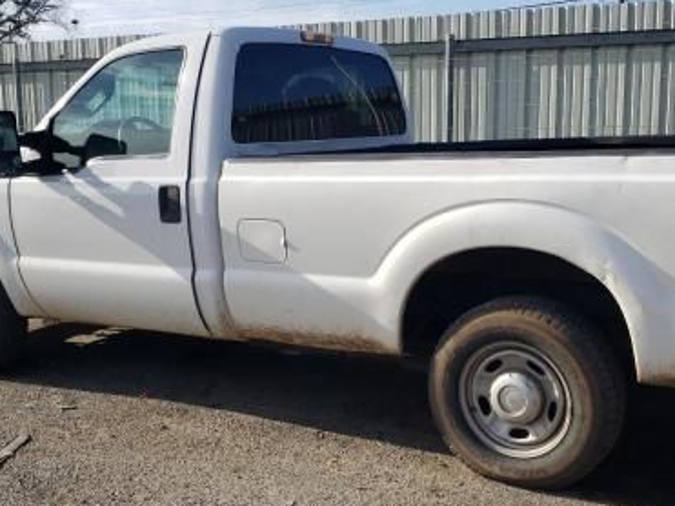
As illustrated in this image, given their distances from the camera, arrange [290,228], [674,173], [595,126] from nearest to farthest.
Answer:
[674,173] → [290,228] → [595,126]

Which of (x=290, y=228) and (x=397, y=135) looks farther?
(x=397, y=135)

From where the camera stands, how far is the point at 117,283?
17.2ft

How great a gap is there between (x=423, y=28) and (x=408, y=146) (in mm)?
4941

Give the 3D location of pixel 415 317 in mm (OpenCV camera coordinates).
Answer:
(384, 316, 4531)

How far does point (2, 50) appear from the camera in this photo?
47.8 feet

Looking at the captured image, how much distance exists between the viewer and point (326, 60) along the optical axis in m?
5.70

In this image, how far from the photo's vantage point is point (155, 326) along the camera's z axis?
523 cm

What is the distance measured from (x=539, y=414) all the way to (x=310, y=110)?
7.72 ft

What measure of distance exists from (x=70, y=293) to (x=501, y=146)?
2.67m

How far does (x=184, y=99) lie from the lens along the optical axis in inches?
196

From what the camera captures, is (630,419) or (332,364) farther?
(332,364)

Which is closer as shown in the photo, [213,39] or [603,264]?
[603,264]

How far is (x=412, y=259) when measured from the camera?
165 inches

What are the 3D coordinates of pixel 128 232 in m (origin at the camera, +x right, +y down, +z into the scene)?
(-1.13, -0.11, 5.14)

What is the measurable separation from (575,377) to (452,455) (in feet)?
3.24

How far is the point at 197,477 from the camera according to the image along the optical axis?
4.36 m

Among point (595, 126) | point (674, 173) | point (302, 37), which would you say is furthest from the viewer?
point (595, 126)

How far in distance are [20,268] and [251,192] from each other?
1802 millimetres

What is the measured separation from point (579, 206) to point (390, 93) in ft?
8.95

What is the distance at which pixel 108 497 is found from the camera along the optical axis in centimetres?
415

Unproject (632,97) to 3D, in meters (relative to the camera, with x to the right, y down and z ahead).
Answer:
(3.01, -1.59, 9.39)

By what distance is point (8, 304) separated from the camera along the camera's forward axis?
587 centimetres
